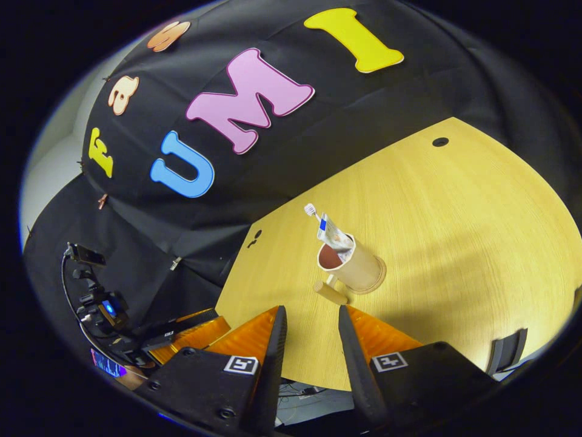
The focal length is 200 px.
What is the distance between the camera and the cup near (356, 271)? Give it in cm. Reply in plain English.
Its depth is about 29.3 cm.
Is it the case that pixel (273, 314) is closer to the camera than the thin round coaster near (381, 280)? (Y/N)
Y
Compute the depth of pixel (358, 314) in camera coordinates. Give it in cm. Reply in plain English.
Estimated at 12.0 cm.
From the viewpoint of this shot, is pixel (180, 195) under 40 cm away? (Y/N)
N
How far does pixel (256, 173) lie from the point of view of this shot? Give it in cm. Reply in plain English.
Its depth is about 73.4 cm.
How far would I have to move to get from the thin round coaster near (381, 280) to pixel (253, 284) in a straight line? Give it in cm. Reply in plain English.
I get 48.5 cm.
